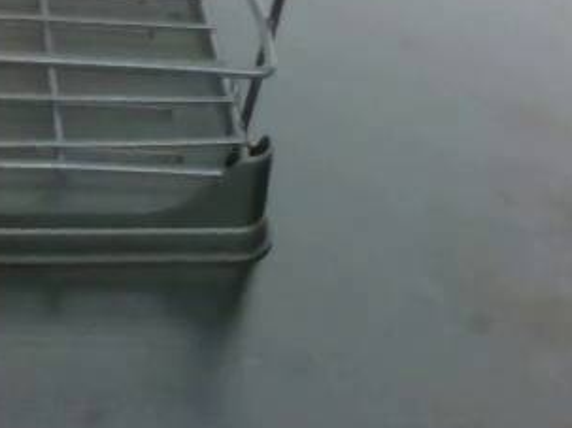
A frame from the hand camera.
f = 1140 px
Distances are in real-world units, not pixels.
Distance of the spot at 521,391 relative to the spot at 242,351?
About 9.9 centimetres, straight-line.
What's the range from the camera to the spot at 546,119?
The depth is 56.2 centimetres.
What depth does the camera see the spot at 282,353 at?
Roughly 39.6 centimetres.
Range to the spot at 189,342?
The spot at 189,342 sits about 39.0 centimetres away.
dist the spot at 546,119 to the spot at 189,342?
~24.9 centimetres
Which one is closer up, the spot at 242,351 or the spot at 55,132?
The spot at 242,351 is the nearer one.
